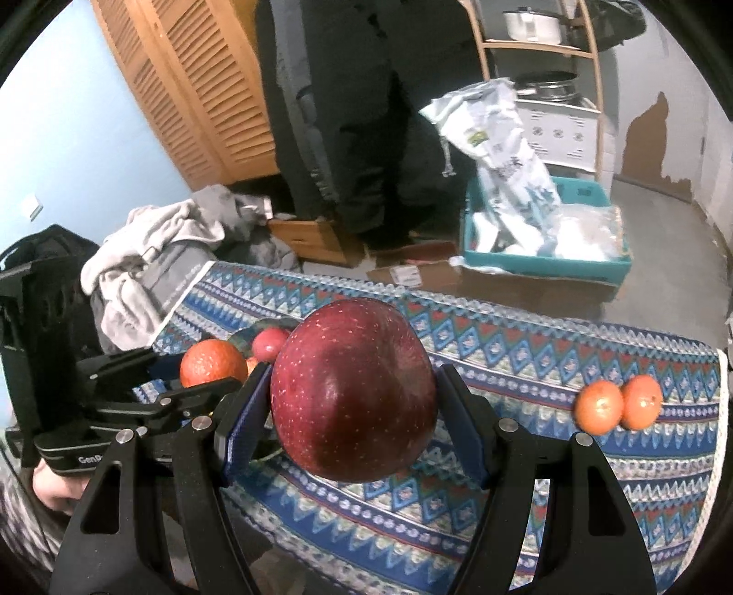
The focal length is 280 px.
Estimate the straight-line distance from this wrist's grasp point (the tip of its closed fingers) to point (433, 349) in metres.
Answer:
0.252

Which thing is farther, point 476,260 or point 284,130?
point 284,130

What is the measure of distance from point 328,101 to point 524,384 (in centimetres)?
57.7

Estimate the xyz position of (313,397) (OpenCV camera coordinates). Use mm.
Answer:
(-12, 30, 79)

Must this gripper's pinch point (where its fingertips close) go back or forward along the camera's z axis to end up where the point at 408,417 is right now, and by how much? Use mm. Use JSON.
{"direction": "back", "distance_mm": 47}

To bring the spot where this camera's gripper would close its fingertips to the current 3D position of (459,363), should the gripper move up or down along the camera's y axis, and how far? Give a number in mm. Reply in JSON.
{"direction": "down", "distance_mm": 50}

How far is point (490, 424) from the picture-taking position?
7.2cm

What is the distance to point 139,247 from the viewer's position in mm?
575

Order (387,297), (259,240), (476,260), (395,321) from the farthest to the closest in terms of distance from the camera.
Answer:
(259,240)
(476,260)
(387,297)
(395,321)

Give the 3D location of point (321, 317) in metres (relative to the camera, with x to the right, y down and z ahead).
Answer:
(-0.011, 0.007, 0.098)

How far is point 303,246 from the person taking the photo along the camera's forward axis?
1.080 m

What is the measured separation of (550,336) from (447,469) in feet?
0.678

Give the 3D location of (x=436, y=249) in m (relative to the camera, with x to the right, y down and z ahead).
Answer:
(0.240, -0.136, 0.799)

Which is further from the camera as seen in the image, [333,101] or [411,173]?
[411,173]

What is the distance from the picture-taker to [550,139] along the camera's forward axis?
1.551ft

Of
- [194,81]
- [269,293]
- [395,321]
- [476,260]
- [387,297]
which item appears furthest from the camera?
[194,81]

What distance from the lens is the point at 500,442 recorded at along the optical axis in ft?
0.213

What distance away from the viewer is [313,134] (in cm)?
54.2

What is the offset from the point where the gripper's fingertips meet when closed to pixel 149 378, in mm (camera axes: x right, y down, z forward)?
(-159, 27, 39)

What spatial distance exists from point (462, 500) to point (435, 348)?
7.85 inches

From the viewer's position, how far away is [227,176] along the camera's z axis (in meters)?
0.938

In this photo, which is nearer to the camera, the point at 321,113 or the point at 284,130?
the point at 321,113

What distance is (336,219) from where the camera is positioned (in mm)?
916

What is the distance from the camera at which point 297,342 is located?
94 millimetres

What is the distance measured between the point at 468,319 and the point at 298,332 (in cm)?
31.4

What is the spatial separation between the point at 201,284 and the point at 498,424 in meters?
0.697

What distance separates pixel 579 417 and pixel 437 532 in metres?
0.200
